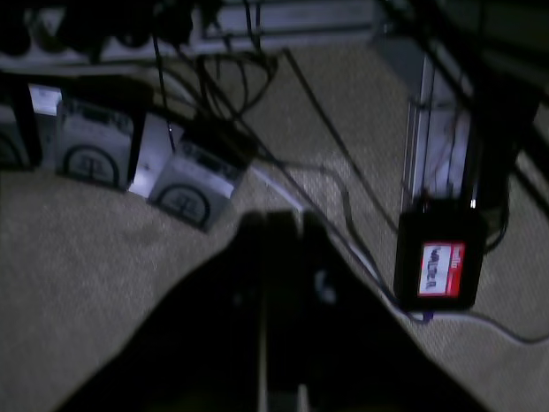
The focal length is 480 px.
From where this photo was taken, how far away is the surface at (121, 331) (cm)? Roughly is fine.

75 centimeters from the camera.

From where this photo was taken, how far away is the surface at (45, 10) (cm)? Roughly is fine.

About 48 centimeters.

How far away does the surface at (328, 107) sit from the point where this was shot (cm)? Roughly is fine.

Roughly 63 centimeters.

